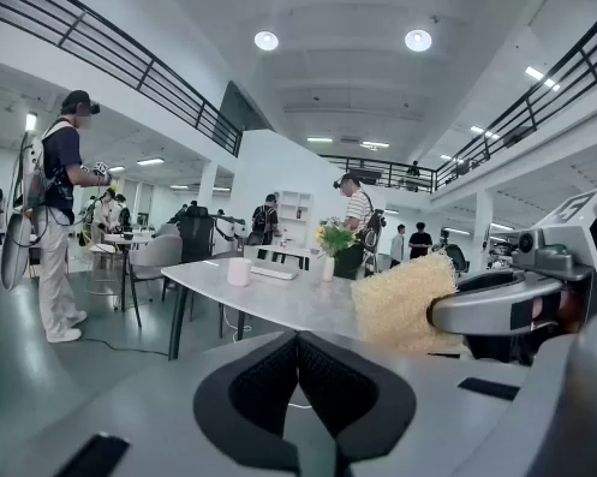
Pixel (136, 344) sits 0.89 m from the camera.
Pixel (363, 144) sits 5.52 m from the camera.
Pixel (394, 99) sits 4.02 m from the camera.
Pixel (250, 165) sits 4.25 m from the camera.
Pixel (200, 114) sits 3.01 m from the camera.
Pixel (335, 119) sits 5.55 m from the camera.
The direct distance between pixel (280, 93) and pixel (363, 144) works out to 3.16 m.
